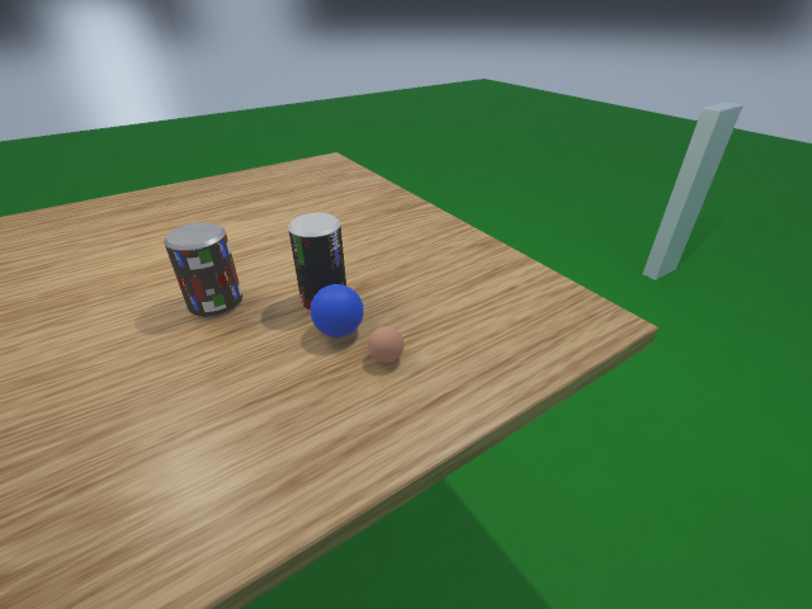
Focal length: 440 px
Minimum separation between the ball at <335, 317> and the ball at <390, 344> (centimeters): 2.7
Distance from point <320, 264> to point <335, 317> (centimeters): 8.0
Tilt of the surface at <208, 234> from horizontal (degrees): 2
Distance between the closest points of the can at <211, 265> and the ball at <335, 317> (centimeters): 12.4
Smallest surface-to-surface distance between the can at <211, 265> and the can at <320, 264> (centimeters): 8.3
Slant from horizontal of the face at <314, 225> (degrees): 0
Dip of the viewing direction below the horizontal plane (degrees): 36
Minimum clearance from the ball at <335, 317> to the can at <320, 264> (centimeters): 1.0
